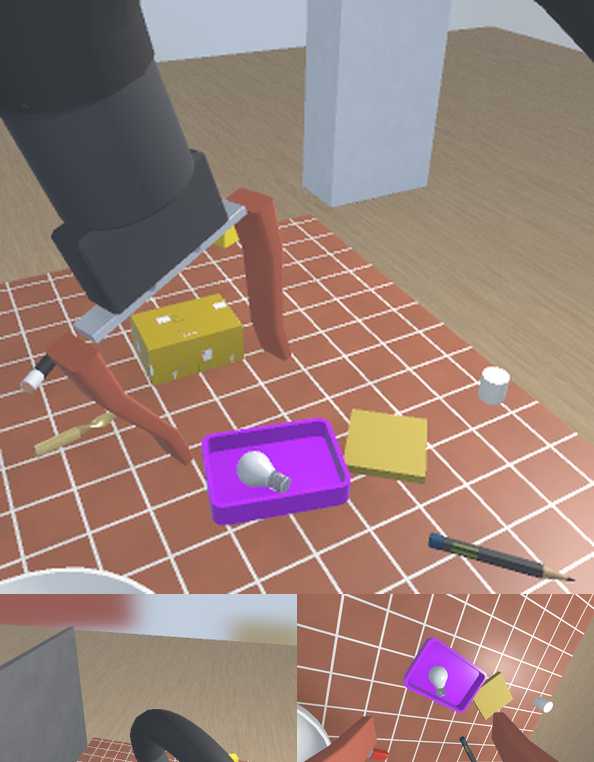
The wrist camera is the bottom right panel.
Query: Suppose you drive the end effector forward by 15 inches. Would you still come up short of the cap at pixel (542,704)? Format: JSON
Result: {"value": false}
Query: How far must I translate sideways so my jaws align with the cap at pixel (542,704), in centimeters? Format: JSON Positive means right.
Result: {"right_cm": 20.8}
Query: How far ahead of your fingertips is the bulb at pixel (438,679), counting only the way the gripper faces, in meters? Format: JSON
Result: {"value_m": 0.088}
